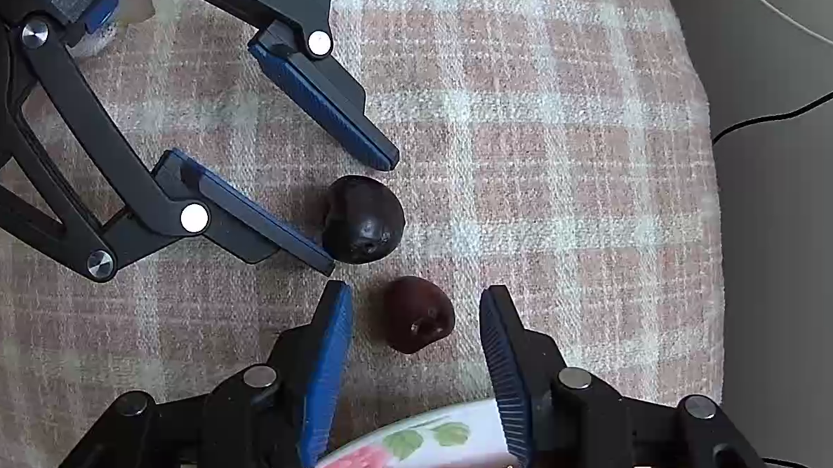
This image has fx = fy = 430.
The redder plum near (419, 313) is the goal: which vertical direction on screen gets the white floral plate near (394, 445) there?
Up
Given a maximum jaw aperture of 2 inches, is the darker plum near (364, 219) too wide to be grasped between the jaws? Reply YES or NO.
NO
The redder plum near (419, 313) remains still. In the picture, must the darker plum near (364, 219) travel down or up to get to it?
Down
